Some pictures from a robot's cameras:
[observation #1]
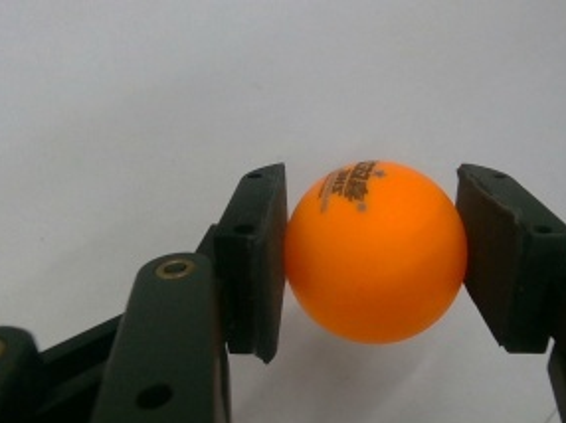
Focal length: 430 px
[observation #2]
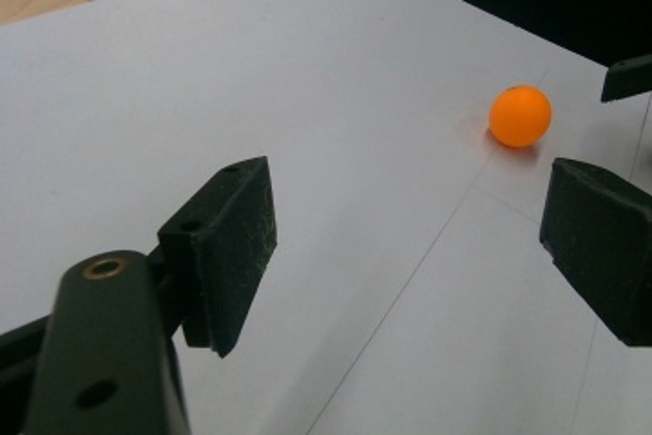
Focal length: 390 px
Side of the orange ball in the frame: right.
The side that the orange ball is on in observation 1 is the right.
